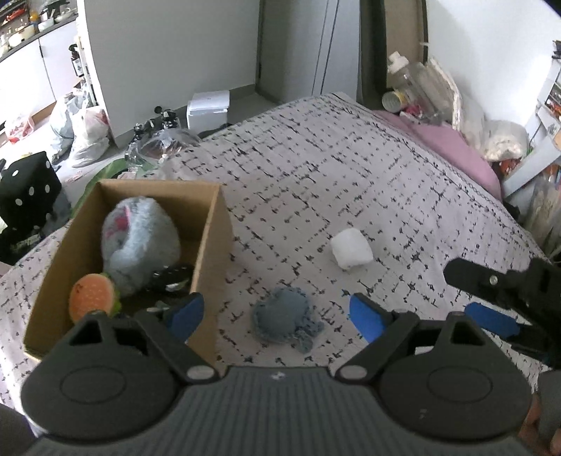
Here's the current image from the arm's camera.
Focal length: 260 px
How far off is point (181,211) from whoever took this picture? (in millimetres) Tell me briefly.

264 mm.

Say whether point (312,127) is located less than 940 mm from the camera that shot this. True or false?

true

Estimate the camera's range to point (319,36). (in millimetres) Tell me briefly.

Looks like 957 mm.

